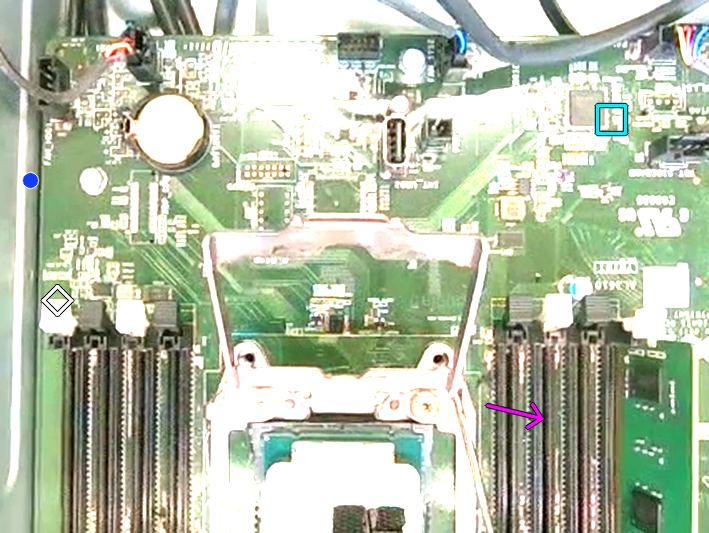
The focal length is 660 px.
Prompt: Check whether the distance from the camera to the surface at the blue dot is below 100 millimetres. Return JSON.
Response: {"estimate": false}

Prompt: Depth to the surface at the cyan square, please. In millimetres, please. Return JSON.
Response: {"estimate_mm": 198}

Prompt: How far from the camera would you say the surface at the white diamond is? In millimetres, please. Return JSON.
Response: {"estimate_mm": 174}

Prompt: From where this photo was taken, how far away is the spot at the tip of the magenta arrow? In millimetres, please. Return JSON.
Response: {"estimate_mm": 190}

